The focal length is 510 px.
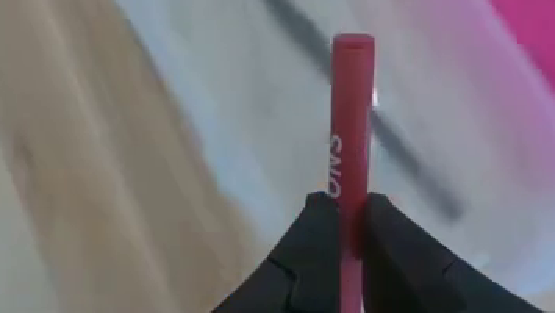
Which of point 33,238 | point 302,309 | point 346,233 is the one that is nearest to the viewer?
point 302,309

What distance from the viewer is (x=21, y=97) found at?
0.24m

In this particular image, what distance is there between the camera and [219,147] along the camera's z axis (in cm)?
23.8

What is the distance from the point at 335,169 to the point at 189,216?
0.477ft

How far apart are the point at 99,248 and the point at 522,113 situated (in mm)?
199

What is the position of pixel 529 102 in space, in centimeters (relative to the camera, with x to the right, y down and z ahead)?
(11.0, -2.4, 21.8)

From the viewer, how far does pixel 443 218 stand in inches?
9.31

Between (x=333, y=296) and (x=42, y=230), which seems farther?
(x=42, y=230)

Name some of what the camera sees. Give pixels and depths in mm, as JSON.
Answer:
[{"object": "red pen", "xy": [346, 141], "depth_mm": 97}]

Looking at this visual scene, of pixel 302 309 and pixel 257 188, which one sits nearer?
pixel 302 309

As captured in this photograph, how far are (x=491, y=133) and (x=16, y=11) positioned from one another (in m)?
0.23

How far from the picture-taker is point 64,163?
23.4 centimetres

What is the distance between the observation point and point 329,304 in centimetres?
6.4

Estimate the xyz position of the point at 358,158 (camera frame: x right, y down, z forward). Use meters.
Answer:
(0.016, 0.000, 0.098)

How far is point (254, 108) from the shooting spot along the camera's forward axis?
0.785 ft

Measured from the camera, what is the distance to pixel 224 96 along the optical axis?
239 mm

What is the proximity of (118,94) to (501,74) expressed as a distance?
176 mm

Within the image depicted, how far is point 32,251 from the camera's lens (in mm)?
229
